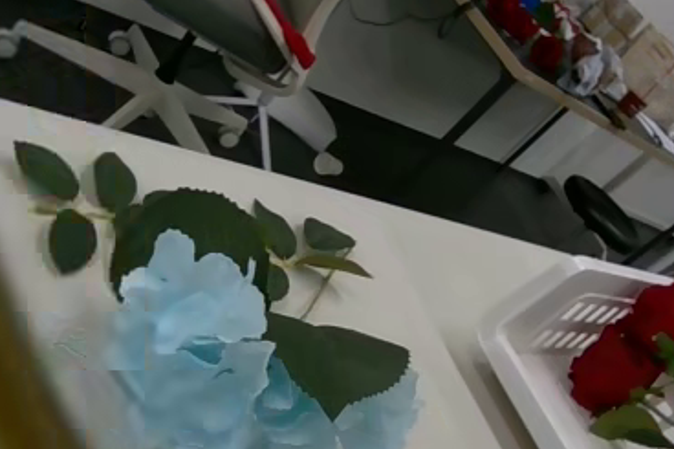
How long is the dark leaf at <44, 171> from one end to the other (cm)?

4.7 cm.

